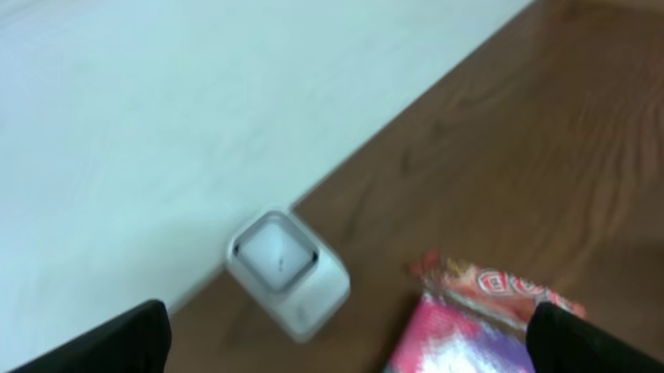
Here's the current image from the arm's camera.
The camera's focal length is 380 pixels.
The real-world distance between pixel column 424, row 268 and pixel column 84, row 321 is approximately 0.394 meters.
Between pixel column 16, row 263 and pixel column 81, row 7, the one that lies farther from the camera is pixel column 16, row 263.
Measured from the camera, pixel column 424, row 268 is 0.453 meters away.
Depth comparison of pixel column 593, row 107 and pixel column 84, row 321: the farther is pixel column 593, row 107.
